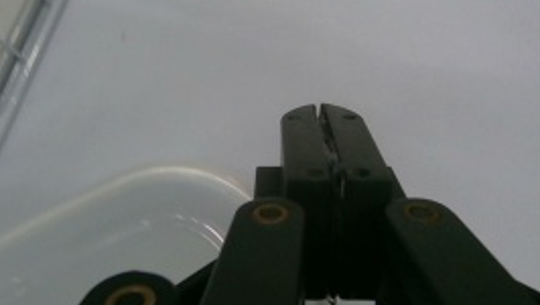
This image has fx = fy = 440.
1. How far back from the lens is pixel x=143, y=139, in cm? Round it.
17 centimeters
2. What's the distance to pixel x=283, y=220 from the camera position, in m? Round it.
0.07 meters
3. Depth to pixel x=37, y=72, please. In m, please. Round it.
0.18 meters
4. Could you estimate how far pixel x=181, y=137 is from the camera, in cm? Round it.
17 centimeters
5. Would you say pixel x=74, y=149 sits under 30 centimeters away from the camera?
yep
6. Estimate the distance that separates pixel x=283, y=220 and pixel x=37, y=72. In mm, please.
148 millimeters
